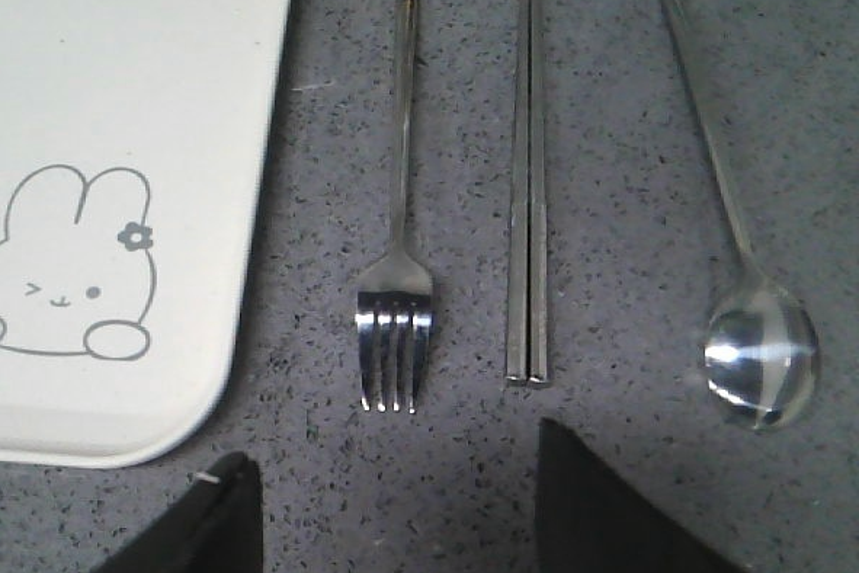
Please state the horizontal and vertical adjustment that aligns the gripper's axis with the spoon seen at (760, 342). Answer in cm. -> Right 11.7 centimeters, down 2.3 centimeters.
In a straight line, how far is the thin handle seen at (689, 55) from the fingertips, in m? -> 0.240 meters.
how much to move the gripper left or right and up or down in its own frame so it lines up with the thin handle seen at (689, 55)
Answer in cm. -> Right 11.3 centimeters, up 6.3 centimeters.
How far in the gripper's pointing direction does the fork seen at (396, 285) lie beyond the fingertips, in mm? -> 119 millimeters.
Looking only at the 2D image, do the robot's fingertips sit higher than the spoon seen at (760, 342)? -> No.
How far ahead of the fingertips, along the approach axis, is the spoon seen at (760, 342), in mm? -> 118 millimeters.
